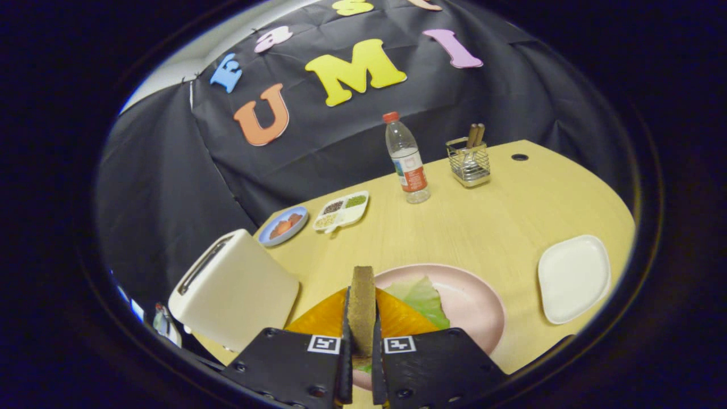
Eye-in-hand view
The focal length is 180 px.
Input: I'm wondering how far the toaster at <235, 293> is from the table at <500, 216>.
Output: About 17 inches
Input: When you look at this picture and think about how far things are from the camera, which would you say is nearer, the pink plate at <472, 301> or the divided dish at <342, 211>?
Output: The pink plate
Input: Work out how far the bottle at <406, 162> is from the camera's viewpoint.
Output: About 15 inches
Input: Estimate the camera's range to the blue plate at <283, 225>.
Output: About 21 inches
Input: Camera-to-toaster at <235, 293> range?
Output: About 6 inches
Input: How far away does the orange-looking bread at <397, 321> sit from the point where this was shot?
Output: About 3 inches
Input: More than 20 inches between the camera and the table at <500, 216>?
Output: No
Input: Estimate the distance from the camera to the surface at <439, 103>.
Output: About 23 inches
